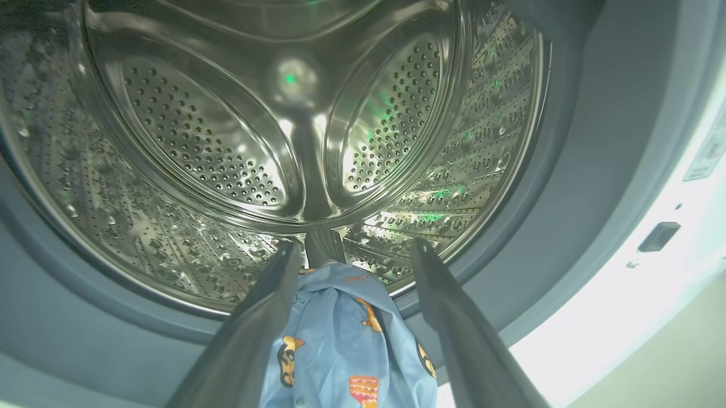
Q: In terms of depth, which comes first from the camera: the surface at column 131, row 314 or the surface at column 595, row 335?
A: surface at column 131, row 314
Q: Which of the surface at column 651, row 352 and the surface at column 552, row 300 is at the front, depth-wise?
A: surface at column 552, row 300
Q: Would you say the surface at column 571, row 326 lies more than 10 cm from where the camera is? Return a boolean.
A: True
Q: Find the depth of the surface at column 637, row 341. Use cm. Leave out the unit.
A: 19.5
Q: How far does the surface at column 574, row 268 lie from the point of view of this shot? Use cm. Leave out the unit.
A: 15.9
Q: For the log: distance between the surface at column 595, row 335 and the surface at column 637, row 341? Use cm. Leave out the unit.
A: 3.6
